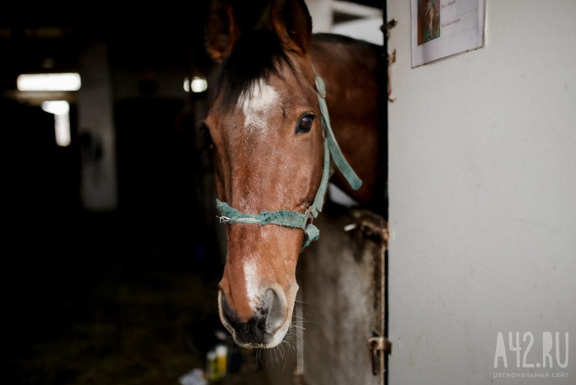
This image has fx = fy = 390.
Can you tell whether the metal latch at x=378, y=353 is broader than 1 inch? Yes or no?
yes
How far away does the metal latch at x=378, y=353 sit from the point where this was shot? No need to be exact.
92 centimetres
